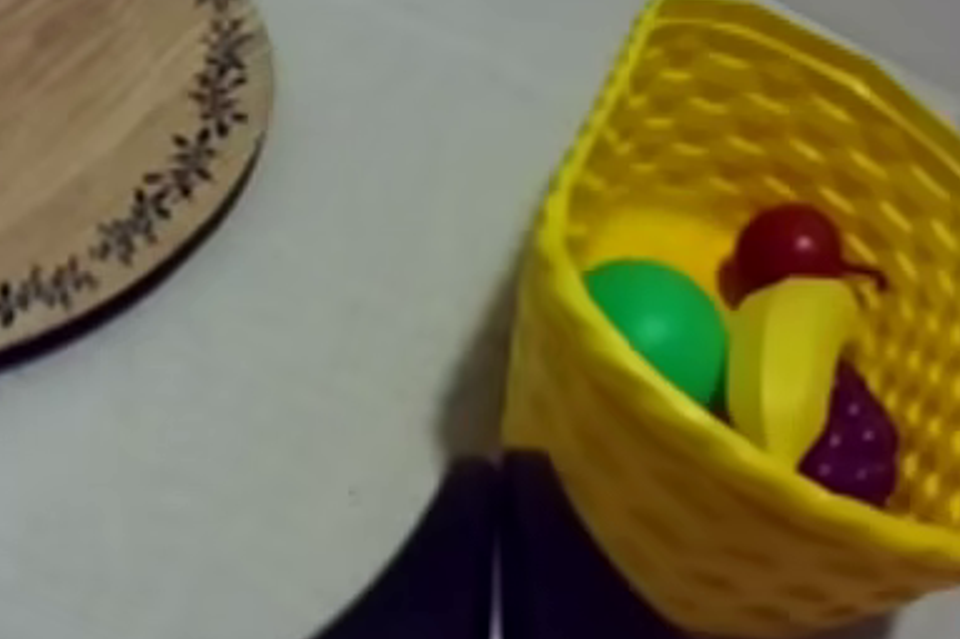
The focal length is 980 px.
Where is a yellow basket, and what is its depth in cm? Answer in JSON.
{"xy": [745, 527], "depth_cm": 22.3}
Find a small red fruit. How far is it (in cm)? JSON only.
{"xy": [788, 241], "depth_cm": 37.0}
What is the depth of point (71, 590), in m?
0.23
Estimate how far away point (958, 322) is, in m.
0.36
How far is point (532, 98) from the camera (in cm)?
44.5
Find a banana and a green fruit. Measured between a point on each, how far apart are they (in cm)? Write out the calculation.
Banana: pixel (788, 362), depth: about 29.5 cm
Green fruit: pixel (662, 322), depth: about 29.8 cm
Offset in the image plane: about 4.1 cm
Depth offset = 29.8 - 29.5 = 0.3 cm
Total distance = sqrt(offset in the image plane^2 + depth offset^2) = sqrt(4.1^2 + 0.3^2) = 4.1 cm
